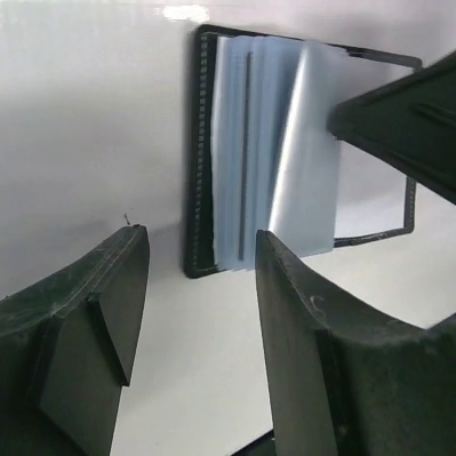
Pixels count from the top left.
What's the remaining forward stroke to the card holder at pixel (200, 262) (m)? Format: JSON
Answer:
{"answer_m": 0.013}
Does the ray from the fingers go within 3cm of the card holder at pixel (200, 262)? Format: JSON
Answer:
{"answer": false}
